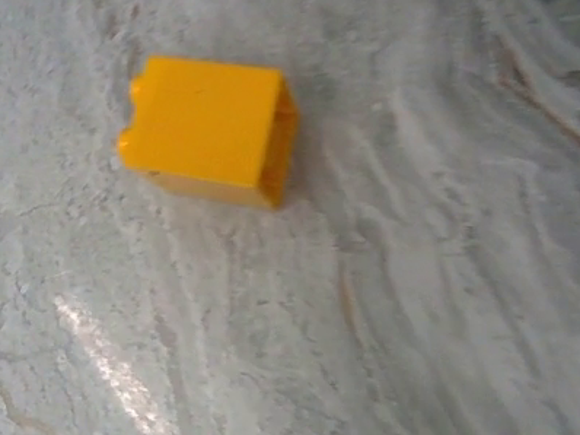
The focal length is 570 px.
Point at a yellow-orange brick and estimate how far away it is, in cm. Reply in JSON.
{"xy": [209, 130], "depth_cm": 14.8}
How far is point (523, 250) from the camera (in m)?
0.157
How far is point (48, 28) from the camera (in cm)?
20.0
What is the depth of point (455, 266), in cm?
16.0
